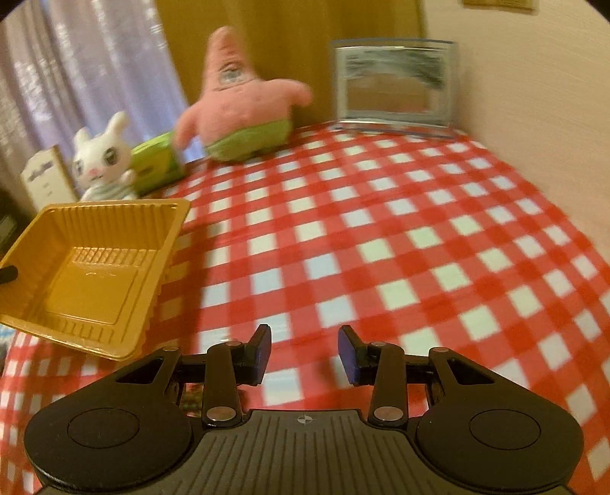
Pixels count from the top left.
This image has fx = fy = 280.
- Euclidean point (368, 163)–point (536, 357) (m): 0.331
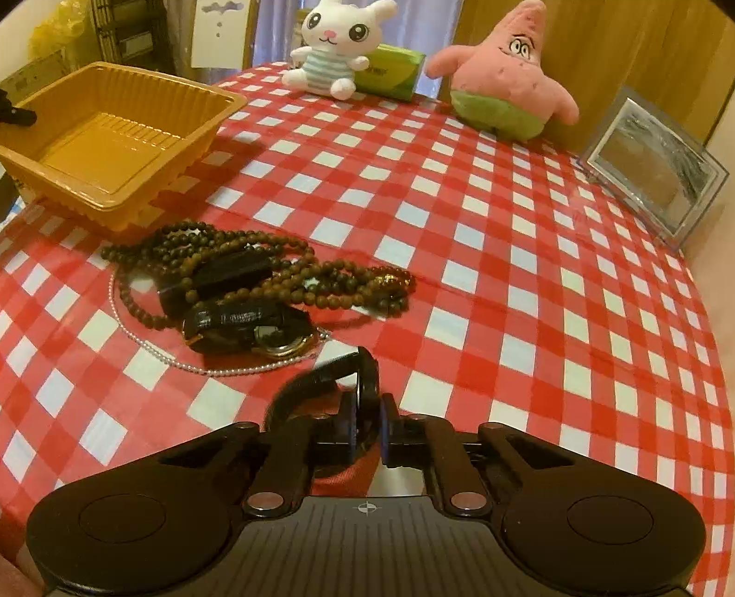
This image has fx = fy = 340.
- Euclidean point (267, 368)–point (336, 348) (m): 0.044
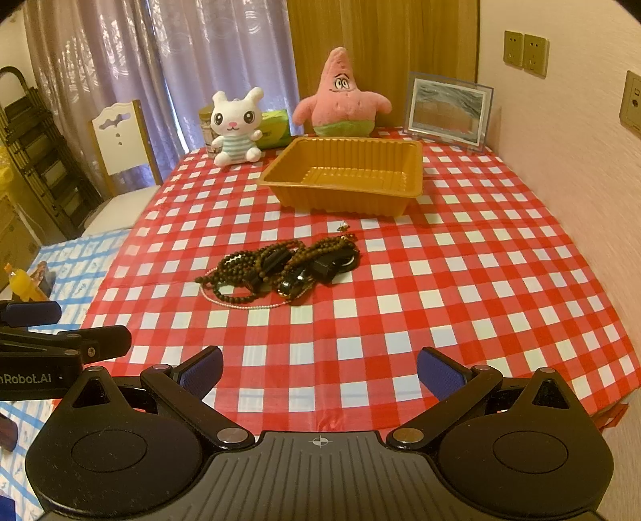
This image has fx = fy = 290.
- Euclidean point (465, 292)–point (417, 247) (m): 0.103
